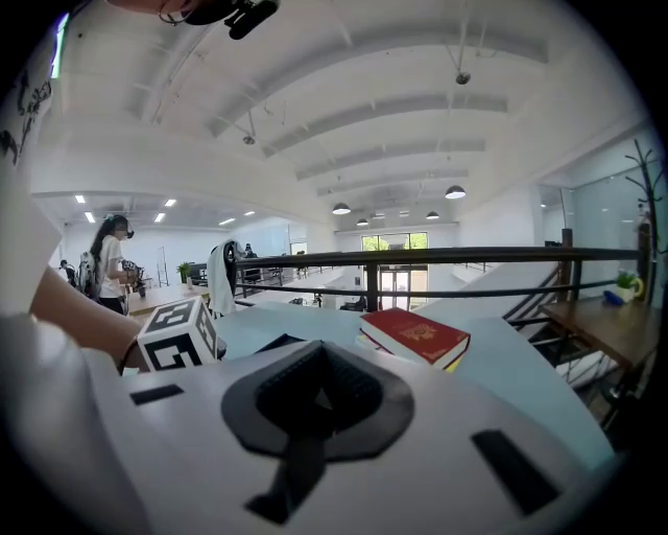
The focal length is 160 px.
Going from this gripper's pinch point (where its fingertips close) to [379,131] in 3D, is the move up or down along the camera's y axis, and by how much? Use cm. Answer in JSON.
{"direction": "up", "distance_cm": 321.9}

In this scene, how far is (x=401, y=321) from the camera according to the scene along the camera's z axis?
448 mm

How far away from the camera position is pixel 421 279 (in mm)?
6866

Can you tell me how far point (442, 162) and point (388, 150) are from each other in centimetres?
179.1

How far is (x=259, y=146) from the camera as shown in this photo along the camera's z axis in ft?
10.074

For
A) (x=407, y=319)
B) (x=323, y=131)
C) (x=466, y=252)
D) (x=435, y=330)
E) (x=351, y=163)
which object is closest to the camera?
(x=435, y=330)

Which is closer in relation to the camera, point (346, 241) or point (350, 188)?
point (350, 188)

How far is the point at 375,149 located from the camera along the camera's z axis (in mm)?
3689

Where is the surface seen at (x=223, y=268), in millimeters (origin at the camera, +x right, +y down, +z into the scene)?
(-662, 9, 891)

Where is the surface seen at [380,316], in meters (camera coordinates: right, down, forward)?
(0.171, 0.165, 0.500)

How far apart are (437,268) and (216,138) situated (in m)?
8.623

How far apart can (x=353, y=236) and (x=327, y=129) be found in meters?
4.485

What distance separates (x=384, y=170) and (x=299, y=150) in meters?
2.724

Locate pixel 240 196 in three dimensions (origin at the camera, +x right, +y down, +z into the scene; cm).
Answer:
(-223.6, -176.3, 351.2)

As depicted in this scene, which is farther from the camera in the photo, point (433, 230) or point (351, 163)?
point (433, 230)

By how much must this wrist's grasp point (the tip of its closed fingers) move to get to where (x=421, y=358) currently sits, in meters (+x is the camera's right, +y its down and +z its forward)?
(0.195, 0.136, 0.163)

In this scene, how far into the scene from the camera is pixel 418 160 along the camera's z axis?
12.351 ft

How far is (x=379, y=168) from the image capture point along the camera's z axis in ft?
14.351

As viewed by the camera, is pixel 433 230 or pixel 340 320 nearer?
pixel 340 320

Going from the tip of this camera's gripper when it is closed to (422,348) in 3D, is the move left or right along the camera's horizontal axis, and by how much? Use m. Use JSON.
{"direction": "right", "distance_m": 0.214}

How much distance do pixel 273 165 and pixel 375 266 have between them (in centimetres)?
469.5

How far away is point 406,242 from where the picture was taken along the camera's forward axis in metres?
6.306

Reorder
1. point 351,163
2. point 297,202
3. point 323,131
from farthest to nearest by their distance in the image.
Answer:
point 297,202
point 351,163
point 323,131

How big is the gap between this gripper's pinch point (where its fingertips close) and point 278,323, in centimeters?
69.4

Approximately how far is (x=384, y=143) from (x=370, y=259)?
4.233 meters

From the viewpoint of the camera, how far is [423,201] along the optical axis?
18.934 ft

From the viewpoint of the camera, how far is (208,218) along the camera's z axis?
200.20 inches
